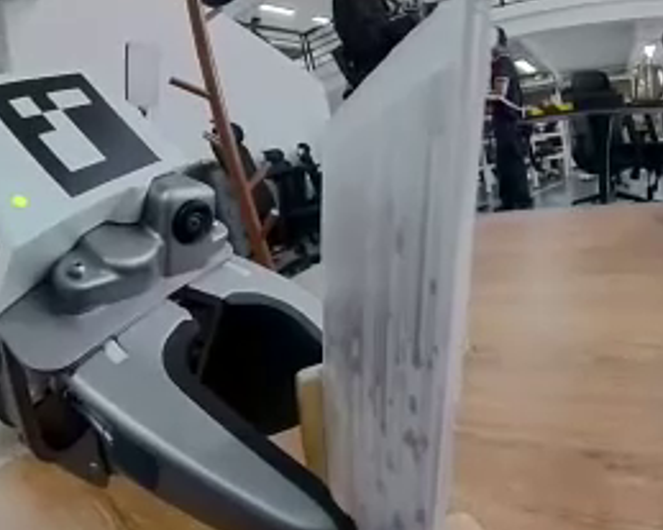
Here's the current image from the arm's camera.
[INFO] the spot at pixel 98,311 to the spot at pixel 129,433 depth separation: 2.5 cm.
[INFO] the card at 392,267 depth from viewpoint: 8.0 cm.
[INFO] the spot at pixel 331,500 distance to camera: 9.5 cm.
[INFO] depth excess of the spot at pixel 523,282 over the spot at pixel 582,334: 13.2 cm.
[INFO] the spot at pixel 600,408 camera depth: 16.2 cm.
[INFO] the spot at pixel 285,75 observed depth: 462.4 cm.
